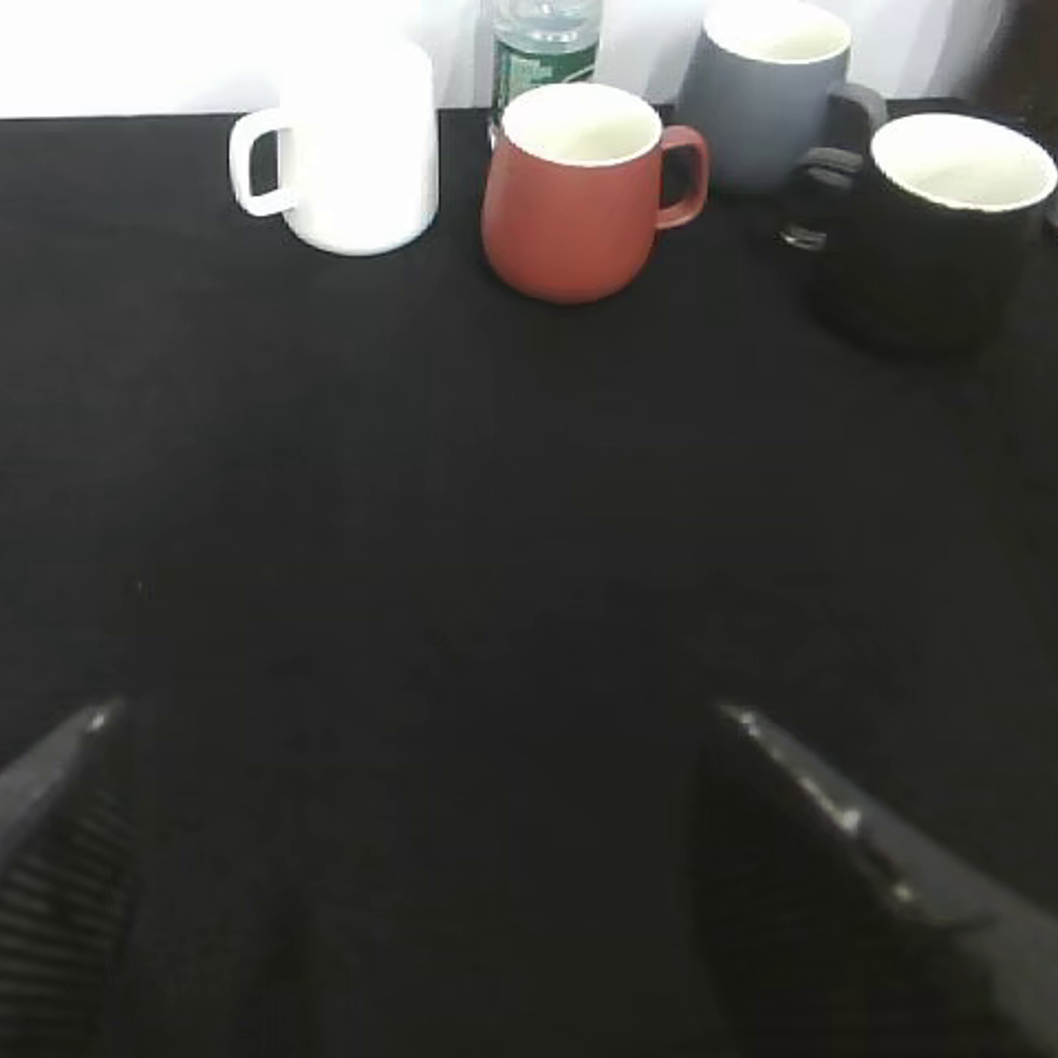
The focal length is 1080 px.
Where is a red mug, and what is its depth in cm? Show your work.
Pixel: (574, 214)
Endpoints: (570, 303), (620, 91)
Size in pixels = sqrt((620 - 570)^2 + (303 - 91)^2) = 218 px
Actual size: about 10.5 cm
Depth = focal length * actual size / size in pixels = 1080 * 10.5 / 218 = 52.0 cm
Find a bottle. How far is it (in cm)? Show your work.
Pixel: (545, 38)
Endpoints: (495, 69), (594, 71)
Size in pixels = sqrt((594 - 495)^2 + (71 - 69)^2) = 99 px
Actual size: about 5.3 cm
Depth = focal length * actual size / size in pixels = 1080 * 5.3 / 99 = 57.8 cm
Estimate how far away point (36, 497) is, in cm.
45.3
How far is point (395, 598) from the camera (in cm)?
41.7
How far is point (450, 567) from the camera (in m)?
0.427
